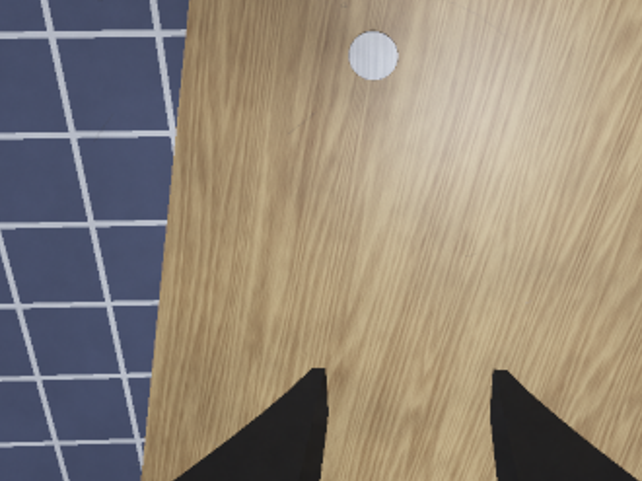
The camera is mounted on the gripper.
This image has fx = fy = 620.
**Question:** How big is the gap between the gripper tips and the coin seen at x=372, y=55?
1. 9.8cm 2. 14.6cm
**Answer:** 2. 14.6cm

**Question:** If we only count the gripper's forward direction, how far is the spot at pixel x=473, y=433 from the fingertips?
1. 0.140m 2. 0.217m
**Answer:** 1. 0.140m

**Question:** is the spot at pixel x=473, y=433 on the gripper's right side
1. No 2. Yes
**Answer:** 2. Yes

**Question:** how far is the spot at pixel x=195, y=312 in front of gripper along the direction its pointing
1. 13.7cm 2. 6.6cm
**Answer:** 1. 13.7cm

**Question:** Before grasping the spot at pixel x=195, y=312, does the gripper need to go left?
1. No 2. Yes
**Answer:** 2. Yes

